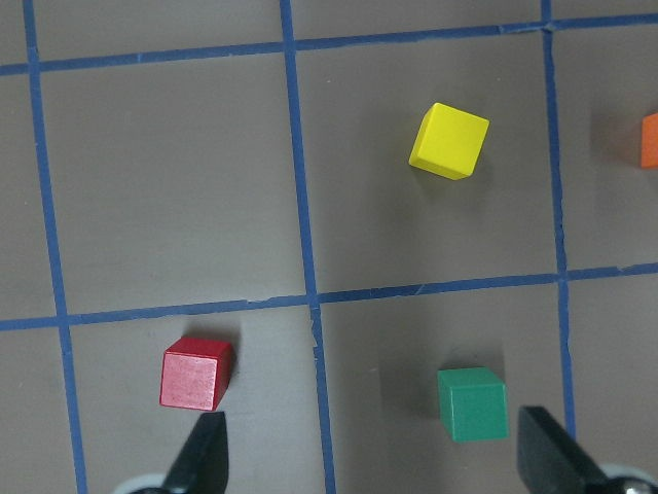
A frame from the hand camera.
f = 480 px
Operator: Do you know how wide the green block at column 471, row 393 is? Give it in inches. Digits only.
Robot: 2.3
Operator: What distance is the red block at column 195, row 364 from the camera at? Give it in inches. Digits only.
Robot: 15.9
